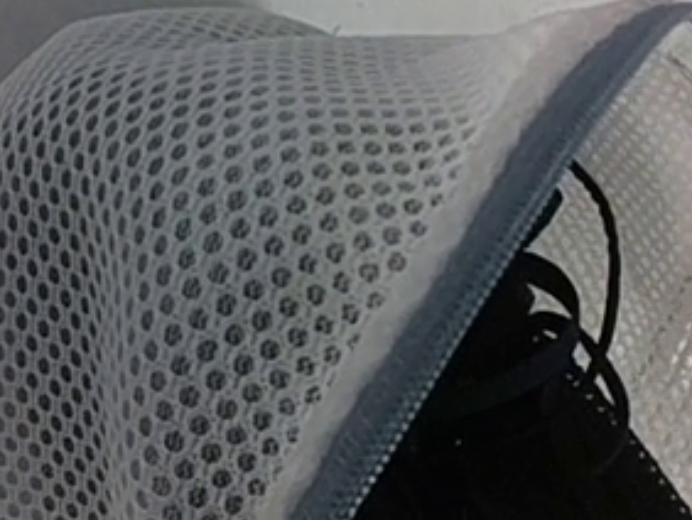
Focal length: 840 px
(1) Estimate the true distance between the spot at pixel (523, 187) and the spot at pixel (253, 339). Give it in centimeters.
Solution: approx. 3.5 centimeters
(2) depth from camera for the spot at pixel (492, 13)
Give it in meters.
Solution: approx. 0.309 meters
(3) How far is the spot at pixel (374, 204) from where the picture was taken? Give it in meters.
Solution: approx. 0.098 meters
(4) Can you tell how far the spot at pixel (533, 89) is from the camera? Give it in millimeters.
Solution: approx. 101 millimeters
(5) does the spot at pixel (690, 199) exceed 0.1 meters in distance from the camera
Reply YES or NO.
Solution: YES
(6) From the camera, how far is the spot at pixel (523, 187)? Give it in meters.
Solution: approx. 0.095 meters
